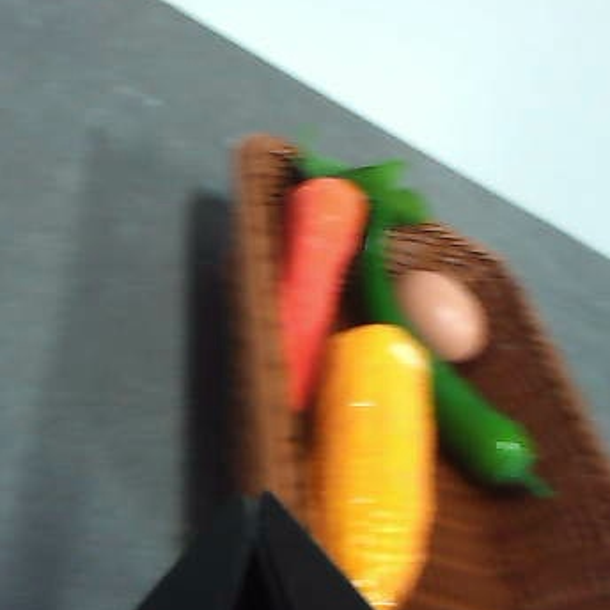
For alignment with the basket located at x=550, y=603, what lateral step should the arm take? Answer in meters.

right by 0.124

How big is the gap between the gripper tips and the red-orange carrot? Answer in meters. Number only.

0.289

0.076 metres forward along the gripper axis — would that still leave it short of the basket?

Yes

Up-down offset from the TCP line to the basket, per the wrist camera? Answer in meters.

down by 0.160

